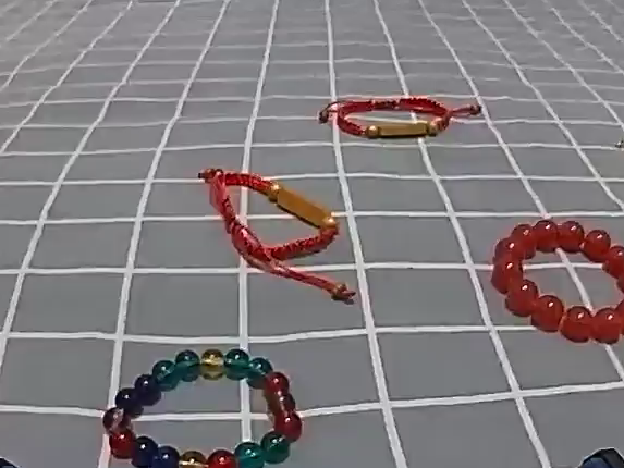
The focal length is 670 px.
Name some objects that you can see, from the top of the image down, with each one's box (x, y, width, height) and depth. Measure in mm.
1. red braided bracelet: [319, 96, 162, 42]; 411 mm
2. red braided bracelet: [200, 169, 155, 132]; 331 mm

